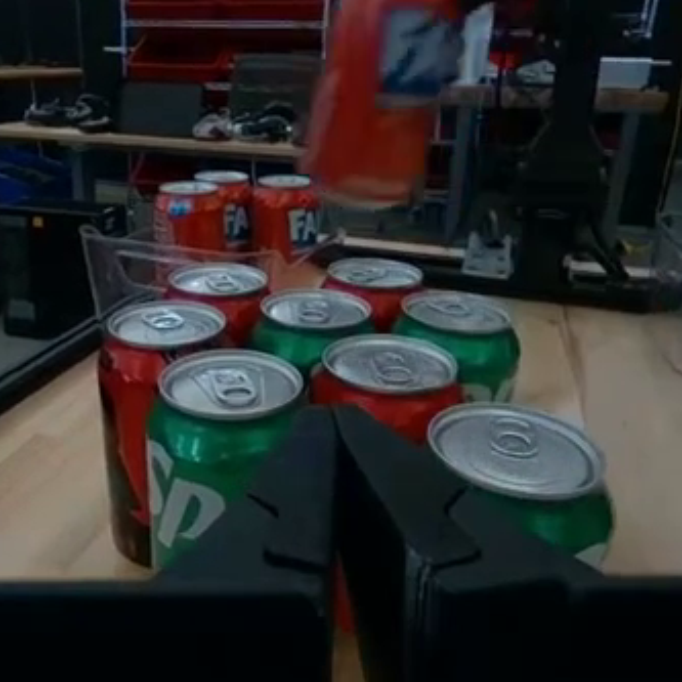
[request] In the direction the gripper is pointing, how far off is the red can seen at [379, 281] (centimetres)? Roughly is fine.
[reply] 26
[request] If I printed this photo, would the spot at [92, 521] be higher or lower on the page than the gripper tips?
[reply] lower
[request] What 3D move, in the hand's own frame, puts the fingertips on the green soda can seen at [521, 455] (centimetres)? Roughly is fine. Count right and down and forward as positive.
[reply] (7, 6, 9)
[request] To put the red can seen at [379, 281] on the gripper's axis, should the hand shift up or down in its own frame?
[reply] down
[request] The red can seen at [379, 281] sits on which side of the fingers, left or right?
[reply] right
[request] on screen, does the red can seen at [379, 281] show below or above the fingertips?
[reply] above
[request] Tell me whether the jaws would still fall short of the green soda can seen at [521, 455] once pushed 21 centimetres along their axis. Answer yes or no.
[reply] no
